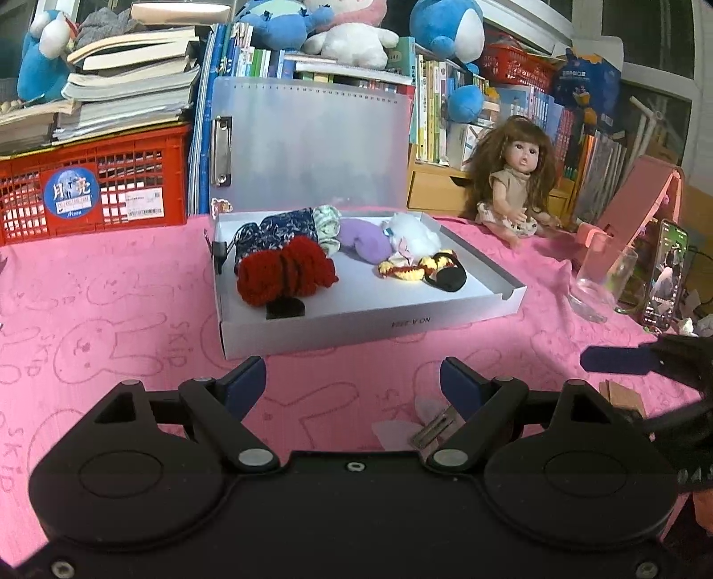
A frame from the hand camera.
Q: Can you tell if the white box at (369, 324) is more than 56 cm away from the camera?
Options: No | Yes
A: No
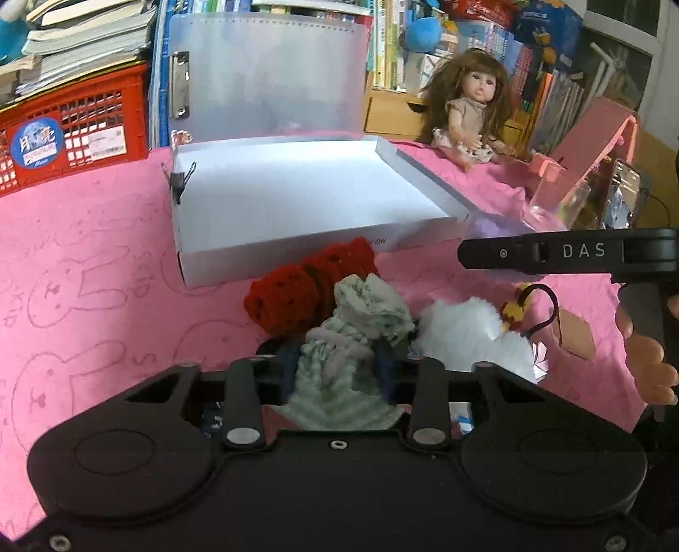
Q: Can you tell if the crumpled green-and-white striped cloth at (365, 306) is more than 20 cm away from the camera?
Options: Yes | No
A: No
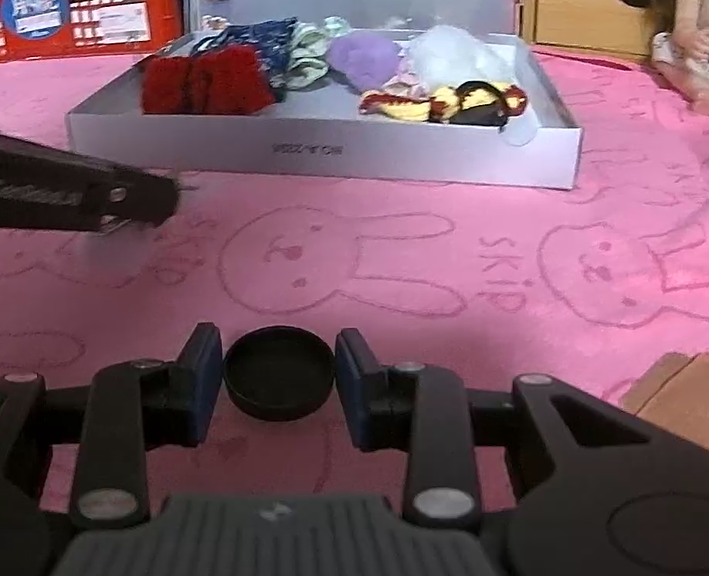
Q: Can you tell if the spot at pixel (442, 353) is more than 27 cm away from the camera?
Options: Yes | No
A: No
